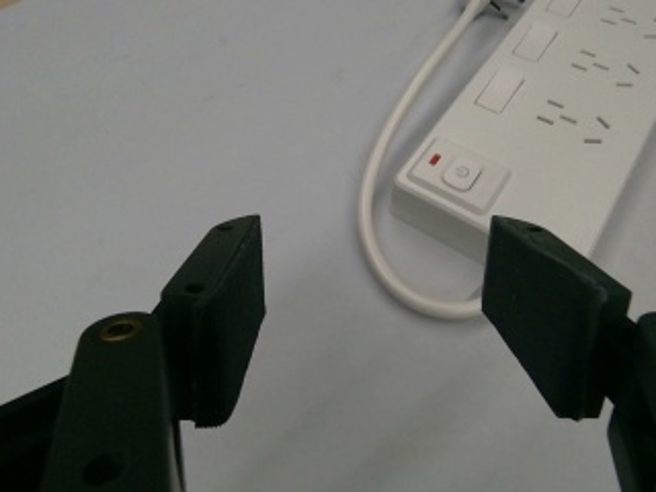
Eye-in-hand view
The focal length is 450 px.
camera range to the spot at pixel 527,175: 0.192 meters.
the spot at pixel 452,203 distance to camera: 0.189 meters.
est. distance the spot at pixel 226,146 to the spot at pixel 353,85: 0.083 meters.
lens-to-spot at pixel 132,363 distance: 0.064 meters.
the spot at pixel 226,146 range from camera: 0.247 meters.
